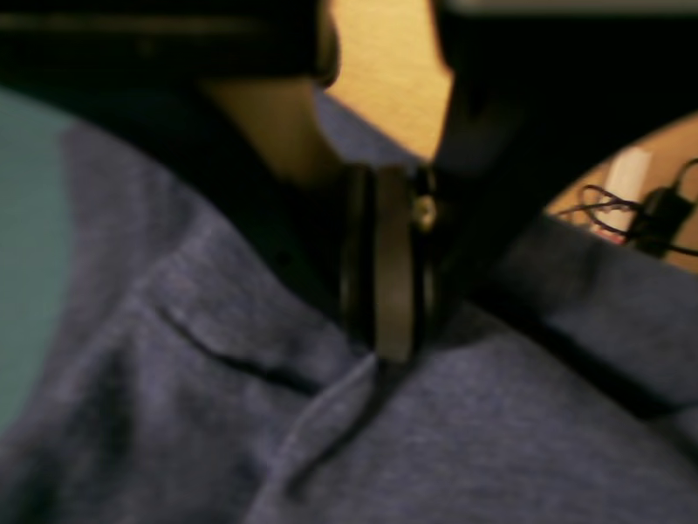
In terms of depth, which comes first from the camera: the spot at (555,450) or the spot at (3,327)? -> the spot at (555,450)
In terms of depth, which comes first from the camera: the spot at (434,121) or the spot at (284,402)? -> the spot at (284,402)
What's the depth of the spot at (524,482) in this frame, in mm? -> approx. 131mm
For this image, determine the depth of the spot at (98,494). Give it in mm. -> approx. 139mm
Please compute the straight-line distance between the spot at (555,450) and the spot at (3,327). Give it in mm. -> approx. 170mm
